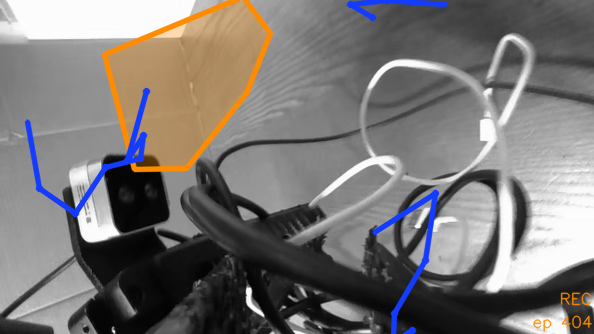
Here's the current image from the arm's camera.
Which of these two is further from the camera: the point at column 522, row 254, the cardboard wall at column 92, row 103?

The cardboard wall at column 92, row 103, it's more distant.

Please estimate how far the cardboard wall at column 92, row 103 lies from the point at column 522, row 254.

The distance is about 88.9 cm.

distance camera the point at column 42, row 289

About 66.6 cm.

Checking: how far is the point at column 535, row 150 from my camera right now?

Looks like 22.0 cm.

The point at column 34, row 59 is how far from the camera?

The depth is 70.1 cm.

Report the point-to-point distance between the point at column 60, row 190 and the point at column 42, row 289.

My estimate is 22.2 cm.

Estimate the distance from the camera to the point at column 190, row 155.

About 85.9 cm.

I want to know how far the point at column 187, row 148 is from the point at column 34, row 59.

Close to 39.9 cm.

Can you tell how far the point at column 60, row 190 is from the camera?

Looks like 70.0 cm.

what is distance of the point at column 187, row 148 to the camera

The depth is 85.7 cm.

